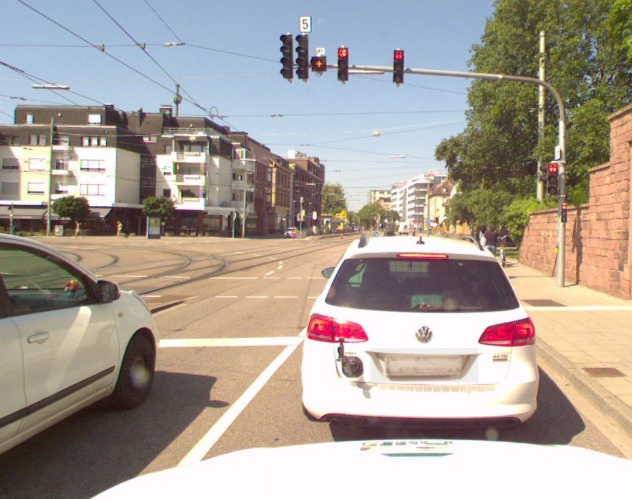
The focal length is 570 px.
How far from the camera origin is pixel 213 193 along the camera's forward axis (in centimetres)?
7343

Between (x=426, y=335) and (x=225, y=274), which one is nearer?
(x=426, y=335)

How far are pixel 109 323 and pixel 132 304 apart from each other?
0.51 meters

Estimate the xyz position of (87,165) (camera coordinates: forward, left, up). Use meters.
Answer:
(69.45, 25.45, 9.72)

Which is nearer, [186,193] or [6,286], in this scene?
[6,286]

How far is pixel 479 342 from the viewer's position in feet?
11.8

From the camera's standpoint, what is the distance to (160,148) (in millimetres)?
74298

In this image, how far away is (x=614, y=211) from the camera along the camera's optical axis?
37.6 ft

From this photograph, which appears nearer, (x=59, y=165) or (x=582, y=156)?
(x=582, y=156)

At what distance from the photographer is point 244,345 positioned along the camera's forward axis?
294 inches

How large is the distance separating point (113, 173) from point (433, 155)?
162 ft

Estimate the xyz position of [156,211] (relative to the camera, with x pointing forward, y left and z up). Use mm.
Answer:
(68295, 17546, 4395)

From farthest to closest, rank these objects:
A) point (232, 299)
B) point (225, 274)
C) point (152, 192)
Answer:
point (152, 192) > point (225, 274) > point (232, 299)

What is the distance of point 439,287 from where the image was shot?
3.83 meters

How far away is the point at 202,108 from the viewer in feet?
62.3

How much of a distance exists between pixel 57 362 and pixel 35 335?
0.30 metres

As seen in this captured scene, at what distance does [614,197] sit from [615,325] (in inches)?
191

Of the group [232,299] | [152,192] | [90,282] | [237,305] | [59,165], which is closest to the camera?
[90,282]

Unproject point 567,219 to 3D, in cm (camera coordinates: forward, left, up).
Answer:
(1531, -721, 86)

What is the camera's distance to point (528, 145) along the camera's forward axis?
24.9 m

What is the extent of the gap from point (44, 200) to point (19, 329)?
7212 cm

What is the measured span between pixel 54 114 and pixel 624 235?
2925 inches

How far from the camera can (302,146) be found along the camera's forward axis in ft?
91.5
